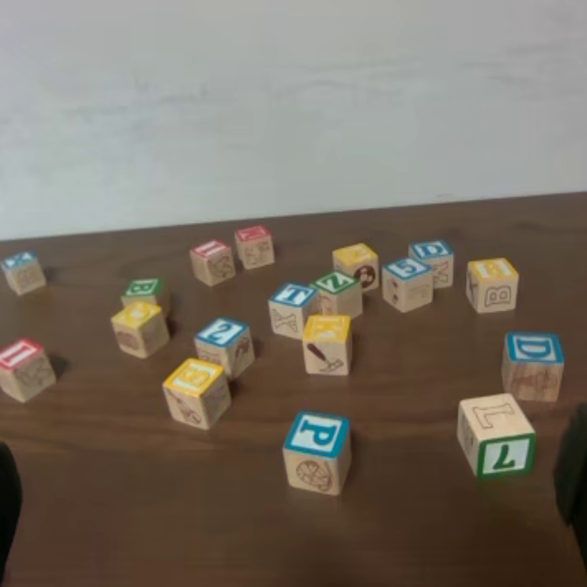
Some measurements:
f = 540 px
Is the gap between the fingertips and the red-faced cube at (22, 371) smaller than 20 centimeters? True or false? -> False
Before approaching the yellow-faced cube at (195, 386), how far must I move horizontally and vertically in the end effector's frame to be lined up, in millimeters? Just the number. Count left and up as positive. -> [56, -120]
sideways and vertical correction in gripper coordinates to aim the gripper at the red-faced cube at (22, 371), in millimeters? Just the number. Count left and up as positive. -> [188, -136]
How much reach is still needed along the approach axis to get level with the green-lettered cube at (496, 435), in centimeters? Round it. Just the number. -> 15
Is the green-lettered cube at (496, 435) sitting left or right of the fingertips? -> right
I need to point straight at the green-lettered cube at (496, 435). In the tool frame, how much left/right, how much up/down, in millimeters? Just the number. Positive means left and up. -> [-108, -107]
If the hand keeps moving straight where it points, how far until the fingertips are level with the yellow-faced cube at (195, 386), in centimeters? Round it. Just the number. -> 21
